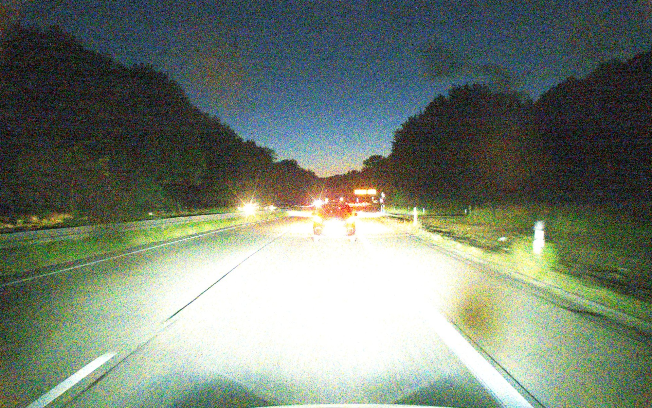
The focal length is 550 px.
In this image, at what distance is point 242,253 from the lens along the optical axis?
1692 cm

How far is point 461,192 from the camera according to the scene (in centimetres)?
7422

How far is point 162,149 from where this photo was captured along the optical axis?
70157 millimetres

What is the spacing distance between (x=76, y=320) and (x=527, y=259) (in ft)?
30.3

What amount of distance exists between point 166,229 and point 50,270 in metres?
11.9

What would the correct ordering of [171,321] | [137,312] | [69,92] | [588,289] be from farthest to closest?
[69,92], [588,289], [137,312], [171,321]

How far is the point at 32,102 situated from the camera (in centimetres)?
5165

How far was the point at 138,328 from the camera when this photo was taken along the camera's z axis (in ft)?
22.3

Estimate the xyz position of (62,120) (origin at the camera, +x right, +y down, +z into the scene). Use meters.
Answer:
(-25.23, -7.13, 51.39)

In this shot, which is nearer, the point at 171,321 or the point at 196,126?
the point at 171,321

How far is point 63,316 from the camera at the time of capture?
742cm

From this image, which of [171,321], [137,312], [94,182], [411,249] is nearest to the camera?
[171,321]

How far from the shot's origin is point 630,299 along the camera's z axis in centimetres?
800

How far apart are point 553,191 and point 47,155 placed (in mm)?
48747

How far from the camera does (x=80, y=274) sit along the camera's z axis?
38.9 feet

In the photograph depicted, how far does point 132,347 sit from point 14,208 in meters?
45.4

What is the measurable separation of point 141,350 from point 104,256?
11.0m

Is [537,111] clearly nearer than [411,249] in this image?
No

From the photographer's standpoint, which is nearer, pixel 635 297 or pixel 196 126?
pixel 635 297

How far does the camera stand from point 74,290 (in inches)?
372

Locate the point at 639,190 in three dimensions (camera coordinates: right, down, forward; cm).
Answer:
(2838, -87, 5054)

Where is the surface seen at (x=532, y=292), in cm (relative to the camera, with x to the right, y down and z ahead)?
(366, 159, 998)

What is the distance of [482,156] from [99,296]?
64211 mm
